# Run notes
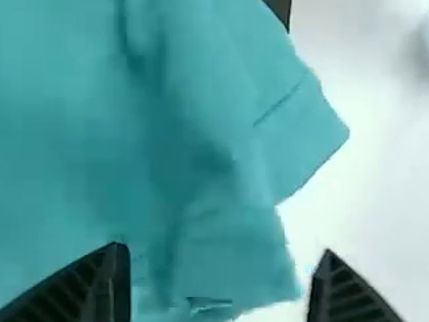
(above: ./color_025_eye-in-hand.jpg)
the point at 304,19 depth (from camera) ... 20 cm
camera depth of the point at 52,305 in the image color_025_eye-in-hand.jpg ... 11 cm
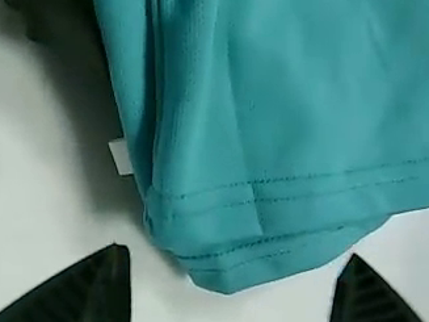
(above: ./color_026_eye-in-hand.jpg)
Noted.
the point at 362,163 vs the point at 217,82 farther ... the point at 362,163
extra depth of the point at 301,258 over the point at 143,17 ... 4 cm
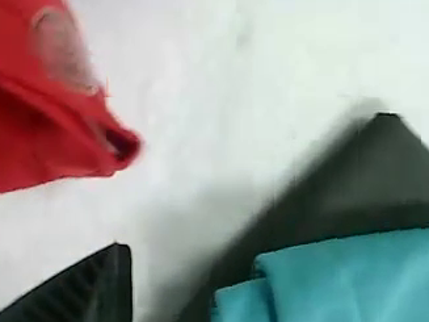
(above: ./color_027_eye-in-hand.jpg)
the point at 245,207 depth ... 24 cm
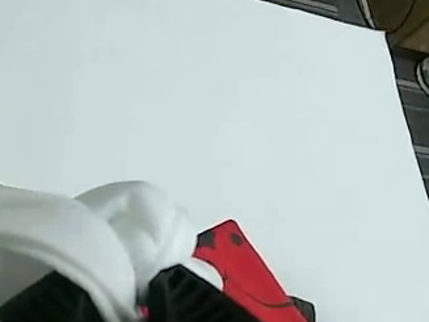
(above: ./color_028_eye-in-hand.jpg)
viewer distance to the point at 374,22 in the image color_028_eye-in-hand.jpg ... 190 cm
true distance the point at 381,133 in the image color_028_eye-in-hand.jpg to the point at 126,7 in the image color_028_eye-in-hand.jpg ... 27 cm
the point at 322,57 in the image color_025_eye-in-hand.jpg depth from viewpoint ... 20 cm
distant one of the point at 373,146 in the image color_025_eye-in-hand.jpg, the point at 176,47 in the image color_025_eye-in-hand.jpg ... the point at 373,146 in the image color_025_eye-in-hand.jpg
